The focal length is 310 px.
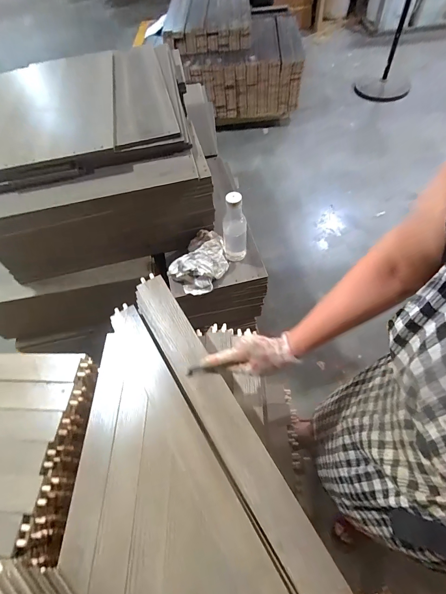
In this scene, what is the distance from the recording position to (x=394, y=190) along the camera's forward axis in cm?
164.2

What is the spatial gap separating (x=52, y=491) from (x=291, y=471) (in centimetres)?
54.1

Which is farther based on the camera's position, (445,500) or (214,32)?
(214,32)

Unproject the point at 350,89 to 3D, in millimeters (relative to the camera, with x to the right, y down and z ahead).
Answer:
(892, -1448, 2134)

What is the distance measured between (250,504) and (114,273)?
0.687 m

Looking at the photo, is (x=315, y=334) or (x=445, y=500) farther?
(x=315, y=334)

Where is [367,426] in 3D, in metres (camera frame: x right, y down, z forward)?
(0.224, 0.201, 0.473)

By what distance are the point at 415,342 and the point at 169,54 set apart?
1.183 meters

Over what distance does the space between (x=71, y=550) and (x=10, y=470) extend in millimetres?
181

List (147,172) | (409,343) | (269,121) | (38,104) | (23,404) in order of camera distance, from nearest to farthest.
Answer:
(409,343)
(23,404)
(147,172)
(38,104)
(269,121)

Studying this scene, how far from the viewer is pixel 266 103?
6.310 feet

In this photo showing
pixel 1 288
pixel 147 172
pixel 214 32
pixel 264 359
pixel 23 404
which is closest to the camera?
pixel 264 359

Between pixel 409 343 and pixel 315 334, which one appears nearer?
pixel 409 343

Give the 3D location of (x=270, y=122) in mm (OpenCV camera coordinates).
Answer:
(315, -1167, 2047)

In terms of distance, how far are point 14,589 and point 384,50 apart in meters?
3.080

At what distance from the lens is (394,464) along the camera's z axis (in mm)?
402

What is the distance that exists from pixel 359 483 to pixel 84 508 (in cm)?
46.3

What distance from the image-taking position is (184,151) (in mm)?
764

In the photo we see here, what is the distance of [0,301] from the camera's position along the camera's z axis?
85.1 centimetres

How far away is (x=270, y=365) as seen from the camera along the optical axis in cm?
49.3

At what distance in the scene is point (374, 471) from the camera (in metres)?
0.463

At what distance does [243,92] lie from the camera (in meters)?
1.834

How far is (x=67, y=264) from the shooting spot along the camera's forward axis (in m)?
0.856
